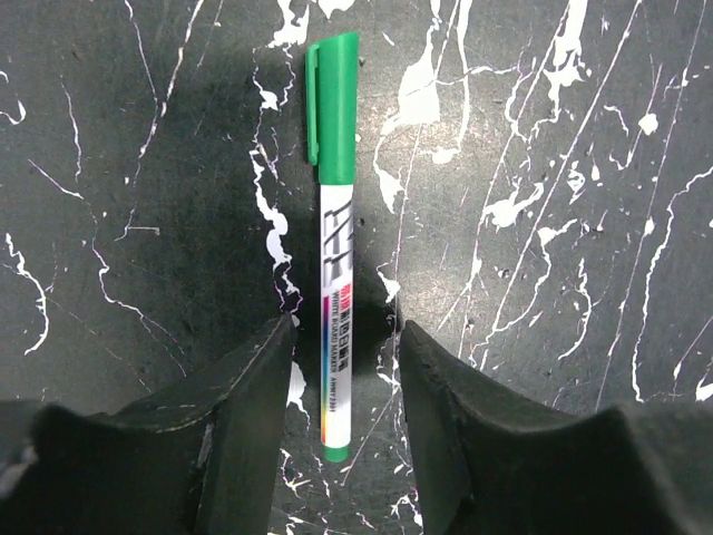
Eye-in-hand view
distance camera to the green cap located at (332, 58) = 11.5 centimeters
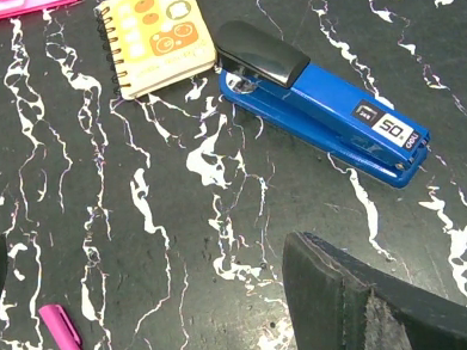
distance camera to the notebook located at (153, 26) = 38.9 centimeters
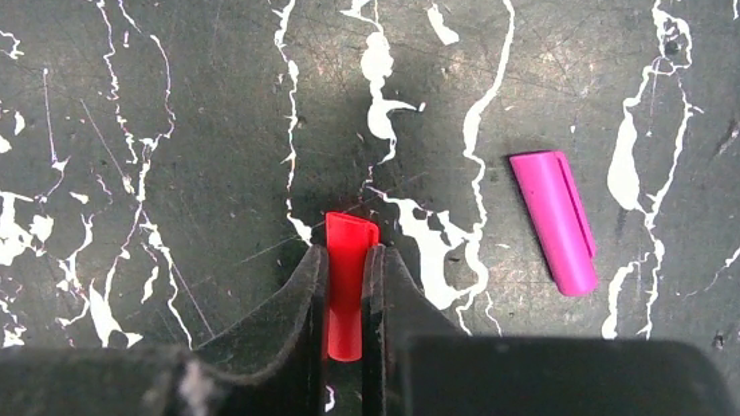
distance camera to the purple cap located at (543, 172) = 13.7 centimeters
